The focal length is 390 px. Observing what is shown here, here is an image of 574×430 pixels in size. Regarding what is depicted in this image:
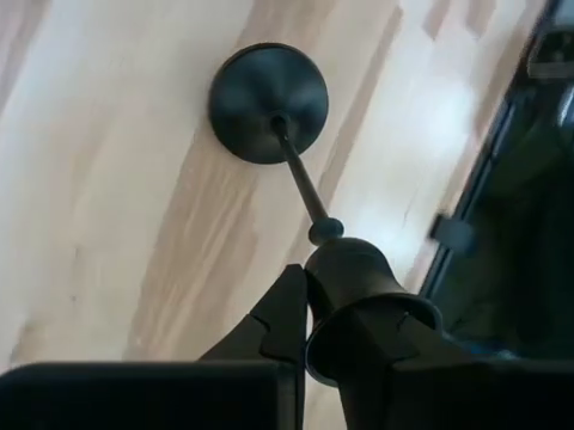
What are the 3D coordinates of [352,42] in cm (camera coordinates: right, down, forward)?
(4.5, -11.9, 26.8)

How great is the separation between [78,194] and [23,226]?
0.102ft

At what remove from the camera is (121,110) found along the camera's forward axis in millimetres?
209

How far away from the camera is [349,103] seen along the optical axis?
0.911ft

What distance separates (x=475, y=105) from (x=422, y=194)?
0.092 metres

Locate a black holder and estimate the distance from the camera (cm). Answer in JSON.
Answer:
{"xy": [270, 102], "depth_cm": 22.4}

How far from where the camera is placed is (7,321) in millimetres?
203

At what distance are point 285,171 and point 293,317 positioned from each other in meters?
0.198

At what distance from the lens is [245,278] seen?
267 mm

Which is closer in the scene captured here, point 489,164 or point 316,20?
point 316,20

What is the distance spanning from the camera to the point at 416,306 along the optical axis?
8.4 cm

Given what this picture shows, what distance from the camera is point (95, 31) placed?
196 millimetres

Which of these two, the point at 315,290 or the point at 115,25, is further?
the point at 115,25

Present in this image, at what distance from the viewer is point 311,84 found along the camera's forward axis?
23.0cm

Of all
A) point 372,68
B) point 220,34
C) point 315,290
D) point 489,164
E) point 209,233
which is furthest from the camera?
point 489,164

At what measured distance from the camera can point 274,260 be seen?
276mm

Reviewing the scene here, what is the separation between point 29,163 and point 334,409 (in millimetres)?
297

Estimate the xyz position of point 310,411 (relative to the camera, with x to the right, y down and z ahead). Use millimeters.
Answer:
(20, 166, 323)
